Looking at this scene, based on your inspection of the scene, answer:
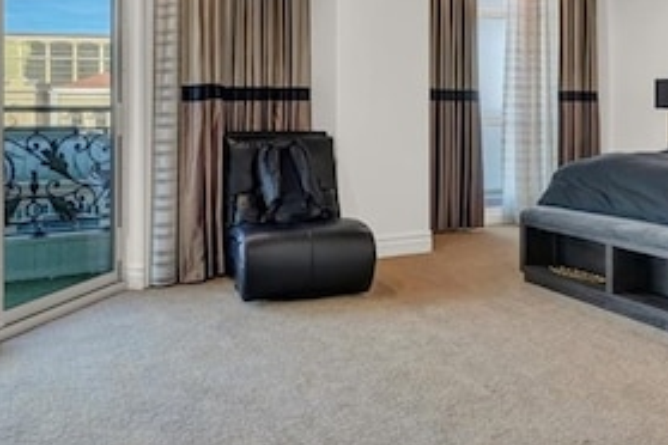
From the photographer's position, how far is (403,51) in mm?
4489

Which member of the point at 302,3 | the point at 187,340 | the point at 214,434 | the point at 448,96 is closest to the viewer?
the point at 214,434

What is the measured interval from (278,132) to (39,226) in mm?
1507

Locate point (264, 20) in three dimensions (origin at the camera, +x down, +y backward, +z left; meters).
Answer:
(-1.36, -4.20, 0.47)

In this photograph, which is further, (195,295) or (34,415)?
(195,295)

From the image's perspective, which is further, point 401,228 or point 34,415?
point 401,228

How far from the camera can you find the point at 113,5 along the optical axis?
351 centimetres

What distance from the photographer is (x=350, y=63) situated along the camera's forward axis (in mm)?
4326

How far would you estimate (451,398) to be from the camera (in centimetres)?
247

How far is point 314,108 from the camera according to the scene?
4.52 m

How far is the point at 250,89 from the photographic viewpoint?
4.18 meters

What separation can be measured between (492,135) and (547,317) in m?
2.86

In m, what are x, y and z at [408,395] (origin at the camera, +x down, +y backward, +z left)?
(0.59, -2.49, -0.26)

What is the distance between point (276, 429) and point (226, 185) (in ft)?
6.47

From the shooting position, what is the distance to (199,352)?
287cm

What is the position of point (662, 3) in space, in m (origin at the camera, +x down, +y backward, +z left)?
(-1.94, -5.58, -2.89)

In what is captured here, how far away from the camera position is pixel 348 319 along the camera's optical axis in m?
3.31

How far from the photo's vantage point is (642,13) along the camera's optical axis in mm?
5746

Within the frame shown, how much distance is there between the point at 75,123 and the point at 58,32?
48 cm

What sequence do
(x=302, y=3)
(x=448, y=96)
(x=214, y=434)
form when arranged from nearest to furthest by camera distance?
1. (x=214, y=434)
2. (x=302, y=3)
3. (x=448, y=96)

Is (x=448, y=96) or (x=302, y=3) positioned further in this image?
(x=448, y=96)

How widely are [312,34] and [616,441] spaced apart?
317 centimetres

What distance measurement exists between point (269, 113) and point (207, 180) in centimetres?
69
